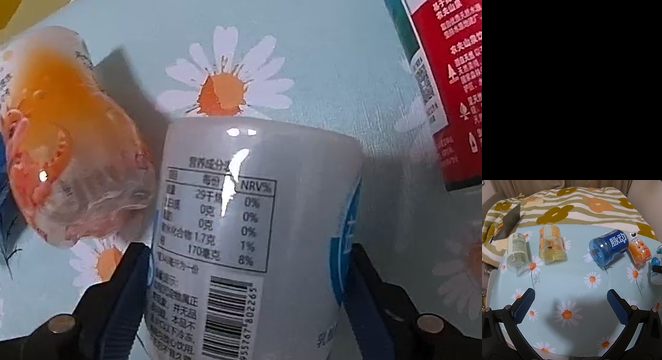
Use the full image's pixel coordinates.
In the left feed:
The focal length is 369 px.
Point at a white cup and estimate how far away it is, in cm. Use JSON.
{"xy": [253, 230], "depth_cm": 8.2}
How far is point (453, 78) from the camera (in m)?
0.08
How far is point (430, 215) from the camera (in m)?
0.12
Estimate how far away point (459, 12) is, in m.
0.08
